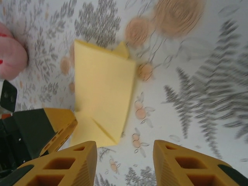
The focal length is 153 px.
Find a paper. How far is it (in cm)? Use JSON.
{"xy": [102, 89], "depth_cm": 18.1}
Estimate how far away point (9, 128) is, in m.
0.18
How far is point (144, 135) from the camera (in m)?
0.16
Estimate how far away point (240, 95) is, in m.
0.10
